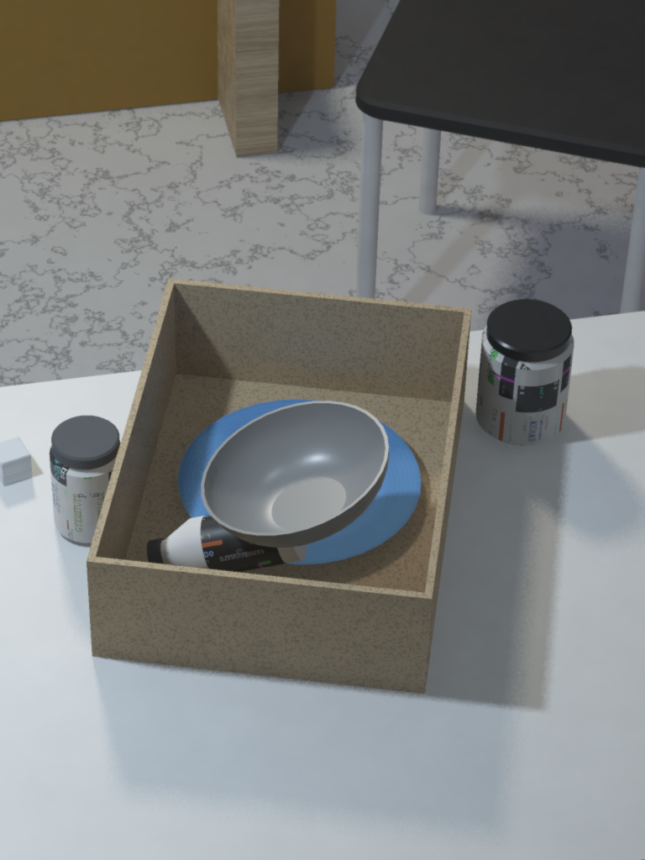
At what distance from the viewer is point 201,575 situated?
2099mm

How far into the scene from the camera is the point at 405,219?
3832 millimetres

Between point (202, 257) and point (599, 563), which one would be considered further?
point (202, 257)

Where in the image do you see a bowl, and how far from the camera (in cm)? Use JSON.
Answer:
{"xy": [296, 474], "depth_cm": 223.2}

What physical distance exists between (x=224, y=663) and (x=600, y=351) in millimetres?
590

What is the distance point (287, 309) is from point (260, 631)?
15.64 inches

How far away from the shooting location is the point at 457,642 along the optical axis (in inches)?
86.94

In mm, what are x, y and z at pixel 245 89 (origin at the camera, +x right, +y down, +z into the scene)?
(-122, -539, 3862)

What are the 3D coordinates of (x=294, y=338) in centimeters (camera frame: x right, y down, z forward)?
(-2.8, -9.1, 242.4)

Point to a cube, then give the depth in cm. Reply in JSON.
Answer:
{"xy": [14, 461], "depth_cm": 233.6}

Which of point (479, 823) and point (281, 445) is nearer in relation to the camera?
point (479, 823)

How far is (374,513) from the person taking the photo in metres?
2.315

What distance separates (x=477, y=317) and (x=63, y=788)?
1.711 m

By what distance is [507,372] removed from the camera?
2.347m

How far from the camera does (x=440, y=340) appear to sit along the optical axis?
7.879 feet

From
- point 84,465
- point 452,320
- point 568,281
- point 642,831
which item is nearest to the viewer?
point 642,831

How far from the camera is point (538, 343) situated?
7.666ft

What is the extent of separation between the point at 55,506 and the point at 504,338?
1.500 feet

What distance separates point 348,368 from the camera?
244.1 centimetres
